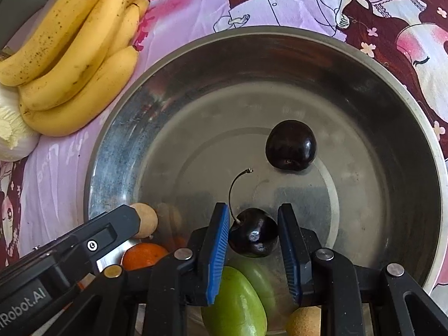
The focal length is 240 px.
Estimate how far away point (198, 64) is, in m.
0.155
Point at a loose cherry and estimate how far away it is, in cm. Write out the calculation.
Location: (291, 148)
Edge pixels: (291, 119), (291, 172)
Apparent size = 172 − 119 = 53 px
True size ≈ 3.0 cm
Depth = focal length × true size / apparent size = 240 × 3.0 / 53 = 13.6 cm
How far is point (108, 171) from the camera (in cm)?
15.3
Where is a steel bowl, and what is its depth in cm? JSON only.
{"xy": [380, 92], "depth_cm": 11.9}
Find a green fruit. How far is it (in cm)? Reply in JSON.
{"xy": [239, 315], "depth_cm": 10.3}
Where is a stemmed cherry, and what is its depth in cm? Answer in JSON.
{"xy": [253, 232], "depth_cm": 11.8}
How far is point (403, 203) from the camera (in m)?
0.116
